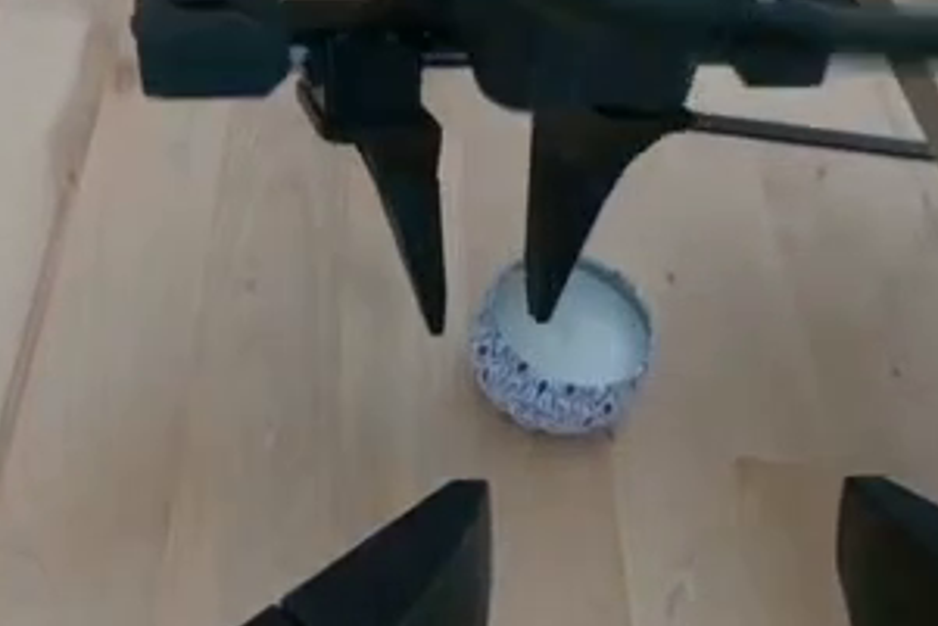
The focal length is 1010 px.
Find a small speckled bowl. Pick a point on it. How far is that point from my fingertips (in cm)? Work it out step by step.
Where the fingertips would meet: pixel (663, 516), depth ≈ 10.9 cm
Small speckled bowl: pixel (562, 356), depth ≈ 32.7 cm
Forward = object depth - fingertip depth = 32.7 - 10.9 = 21.8 cm
Right of the fingertips ≈ -1.2 cm
Down from the fingertips ≈ -1.5 cm
Distance = sqrt(forward^2 + right^2 + down^2) = sqrt(21.8^2 + (-1.2)^2 + (-1.5)^2) = 21.9 cm
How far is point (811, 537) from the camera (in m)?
0.357
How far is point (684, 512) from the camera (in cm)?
34.7
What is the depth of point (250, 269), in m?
0.354
